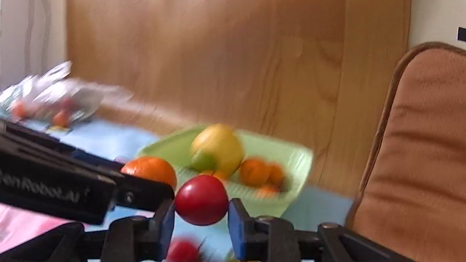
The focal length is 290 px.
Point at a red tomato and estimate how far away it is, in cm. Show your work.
Location: (201, 199)
Endpoints: (201, 175), (201, 225)
Size in the image = 225 − 175 = 50 px
True size ≈ 2.5 cm
Distance = focal length × true size ÷ size in the image = 290 × 2.5 ÷ 50 = 14.5 cm
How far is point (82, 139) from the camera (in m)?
0.459
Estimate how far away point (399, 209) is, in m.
0.297
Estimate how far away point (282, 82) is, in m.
0.411
